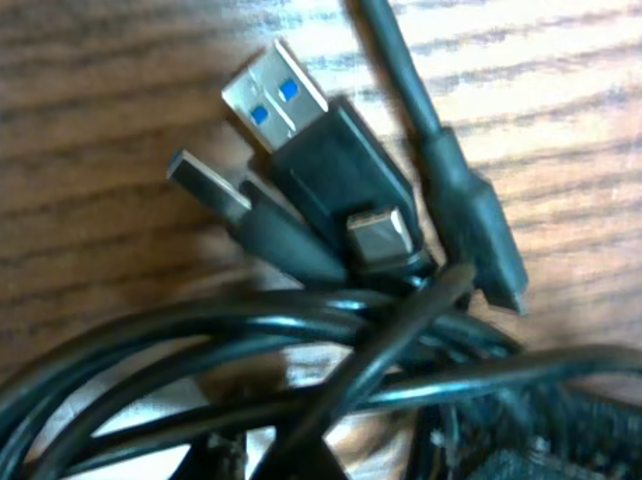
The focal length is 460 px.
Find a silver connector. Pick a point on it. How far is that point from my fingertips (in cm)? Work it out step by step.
Where the fingertips would meet: pixel (262, 413), depth ≈ 9.5 cm
Silver connector: pixel (274, 97), depth ≈ 7.2 cm
Ahead = object depth − fingertip depth = 7.2 − 9.5 = -2.3 cm
Right of the fingertips ≈ 0.2 cm
Down from the fingertips ≈ -5.8 cm
Total distance = √(ahead² + right² + down²) = √((-2.3)² + 0.2² + (-5.8)²) = 6.2 cm
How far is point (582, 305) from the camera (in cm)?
10.8
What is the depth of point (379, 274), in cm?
7.9
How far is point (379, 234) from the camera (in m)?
0.075
